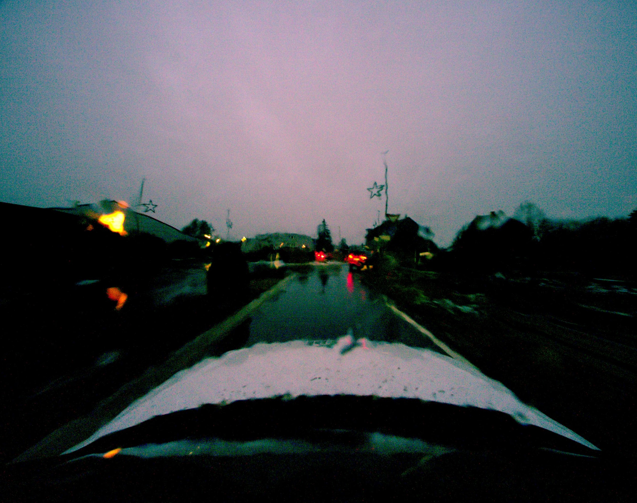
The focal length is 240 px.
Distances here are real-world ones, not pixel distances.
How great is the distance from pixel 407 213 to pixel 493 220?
48532 millimetres

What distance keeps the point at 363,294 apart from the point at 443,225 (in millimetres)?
24728

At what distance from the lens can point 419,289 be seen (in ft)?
28.1

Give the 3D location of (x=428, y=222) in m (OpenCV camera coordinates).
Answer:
(13.10, -3.34, 29.61)

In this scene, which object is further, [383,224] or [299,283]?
[299,283]

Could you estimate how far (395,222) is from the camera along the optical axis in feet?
48.3

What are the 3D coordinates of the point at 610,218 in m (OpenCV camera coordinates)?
(43.73, -4.71, 36.30)

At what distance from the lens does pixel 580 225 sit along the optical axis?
37289mm

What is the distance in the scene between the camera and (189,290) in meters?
6.21

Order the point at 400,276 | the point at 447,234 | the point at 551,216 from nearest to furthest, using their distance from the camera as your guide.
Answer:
1. the point at 400,276
2. the point at 551,216
3. the point at 447,234

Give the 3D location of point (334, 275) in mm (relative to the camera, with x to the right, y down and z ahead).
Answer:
(1467, 3220, 30516)

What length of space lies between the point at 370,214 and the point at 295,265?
11.7 metres

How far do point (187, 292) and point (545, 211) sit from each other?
81.8 feet

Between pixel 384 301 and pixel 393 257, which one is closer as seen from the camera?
pixel 384 301

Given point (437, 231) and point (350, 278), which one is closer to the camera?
point (350, 278)

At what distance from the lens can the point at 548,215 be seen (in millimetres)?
18703

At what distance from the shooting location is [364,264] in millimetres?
20887

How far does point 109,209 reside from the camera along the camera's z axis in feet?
105

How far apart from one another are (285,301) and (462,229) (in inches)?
1519

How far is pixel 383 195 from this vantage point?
48.1 ft

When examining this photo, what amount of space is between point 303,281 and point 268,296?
56.0ft

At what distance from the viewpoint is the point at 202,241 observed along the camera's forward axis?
5035 cm

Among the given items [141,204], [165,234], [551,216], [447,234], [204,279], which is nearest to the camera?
[204,279]
